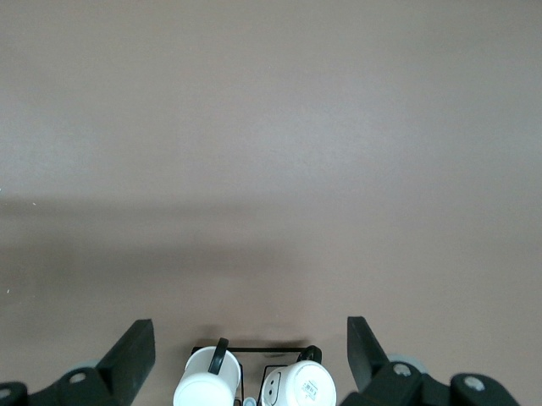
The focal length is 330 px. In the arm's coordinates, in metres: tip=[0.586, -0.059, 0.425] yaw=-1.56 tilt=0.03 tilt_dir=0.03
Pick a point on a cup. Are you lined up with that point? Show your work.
Cup: at (212, 376)
Spot straight below the gripper: (265, 216)
Offset right in the picture ~ -0.077 m
Offset up in the picture ~ -0.215 m
Picture right, in the arm's axes = (cos(yaw), sin(yaw)) = (cos(-1.56), sin(-1.56)) = (0.011, -1.000)
Picture up, in the arm's axes = (-sin(yaw), cos(yaw)) = (1.000, 0.011)
Move = offset right * picture right + offset up * picture up = -0.077 * (0.011, -1.000) + (-0.215) * (1.000, 0.011) = (-0.216, 0.075) m
New position = tip + move = (0.586, -0.059) + (-0.216, 0.075) = (0.370, 0.016) m
Length of the move = sqrt((-0.216)**2 + 0.075**2) = 0.229 m
Lined up (within 0.02 m)? 0.229 >= 0.02, so no
